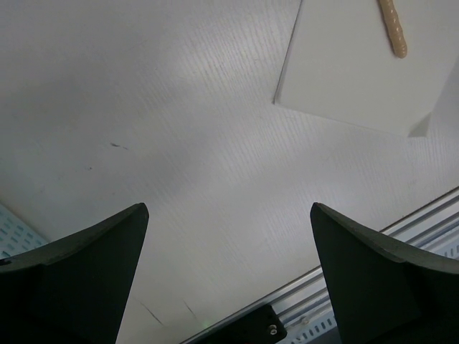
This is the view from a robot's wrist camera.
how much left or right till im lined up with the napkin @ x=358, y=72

right by 5.2 in

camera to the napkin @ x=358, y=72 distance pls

11.3 in

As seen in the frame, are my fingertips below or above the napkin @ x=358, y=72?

below

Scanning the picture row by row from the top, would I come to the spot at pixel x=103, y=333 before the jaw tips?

no

